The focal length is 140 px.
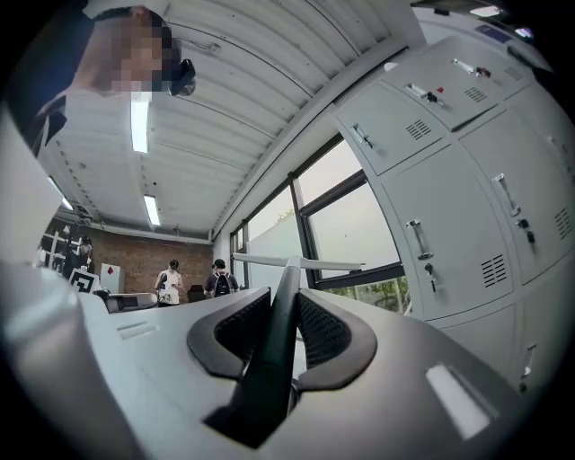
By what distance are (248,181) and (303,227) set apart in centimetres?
123.8

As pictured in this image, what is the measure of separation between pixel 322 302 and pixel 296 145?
5.698 feet

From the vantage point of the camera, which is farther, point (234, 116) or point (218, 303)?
point (234, 116)

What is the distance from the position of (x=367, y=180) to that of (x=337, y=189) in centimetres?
27.9

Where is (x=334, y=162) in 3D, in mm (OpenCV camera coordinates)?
(525, -730, 1415)

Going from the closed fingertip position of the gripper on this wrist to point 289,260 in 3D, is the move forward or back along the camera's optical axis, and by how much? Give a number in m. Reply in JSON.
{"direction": "forward", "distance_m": 0.057}

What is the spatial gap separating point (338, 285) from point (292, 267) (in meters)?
1.165

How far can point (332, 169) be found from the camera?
4.673ft

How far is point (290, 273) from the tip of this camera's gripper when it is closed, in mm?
28

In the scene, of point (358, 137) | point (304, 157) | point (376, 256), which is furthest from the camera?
point (304, 157)

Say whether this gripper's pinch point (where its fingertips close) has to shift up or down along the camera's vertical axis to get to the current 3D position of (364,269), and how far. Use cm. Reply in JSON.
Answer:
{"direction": "down", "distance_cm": 30.3}

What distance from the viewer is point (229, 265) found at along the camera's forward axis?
3.204 meters

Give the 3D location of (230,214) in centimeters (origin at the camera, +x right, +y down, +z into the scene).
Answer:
(-126.1, -26.8, 283.3)

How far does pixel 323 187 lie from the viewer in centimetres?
148.9

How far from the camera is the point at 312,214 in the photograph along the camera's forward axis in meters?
1.546

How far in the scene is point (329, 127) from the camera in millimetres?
1279

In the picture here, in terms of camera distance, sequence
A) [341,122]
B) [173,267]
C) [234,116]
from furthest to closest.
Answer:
[173,267]
[234,116]
[341,122]

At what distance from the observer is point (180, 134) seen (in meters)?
1.231

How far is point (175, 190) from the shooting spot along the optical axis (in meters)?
2.056

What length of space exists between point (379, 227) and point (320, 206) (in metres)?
0.618

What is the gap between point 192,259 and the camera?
3.340 metres

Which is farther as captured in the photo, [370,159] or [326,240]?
[326,240]

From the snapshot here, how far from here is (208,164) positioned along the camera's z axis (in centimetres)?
178.5

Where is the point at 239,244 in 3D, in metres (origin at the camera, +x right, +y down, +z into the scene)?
(-1.169, 0.438, 3.138)

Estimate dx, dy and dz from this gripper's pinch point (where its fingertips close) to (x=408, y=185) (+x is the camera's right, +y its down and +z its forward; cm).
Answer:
(33.1, -16.4, 18.2)

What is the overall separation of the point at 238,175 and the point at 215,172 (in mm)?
382

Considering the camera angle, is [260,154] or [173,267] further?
[173,267]
